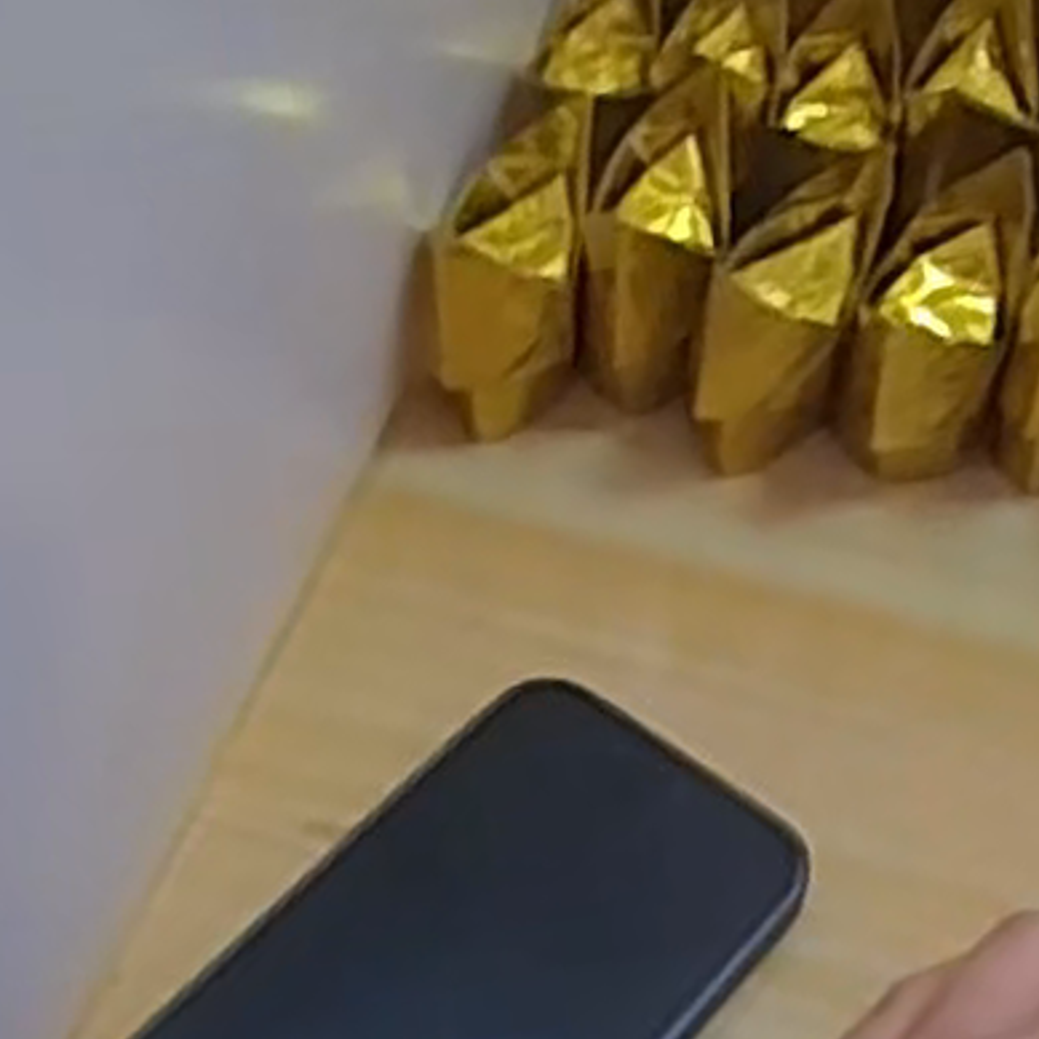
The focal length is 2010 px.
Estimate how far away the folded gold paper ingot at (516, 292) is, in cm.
45.2
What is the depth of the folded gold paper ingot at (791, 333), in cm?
44.4
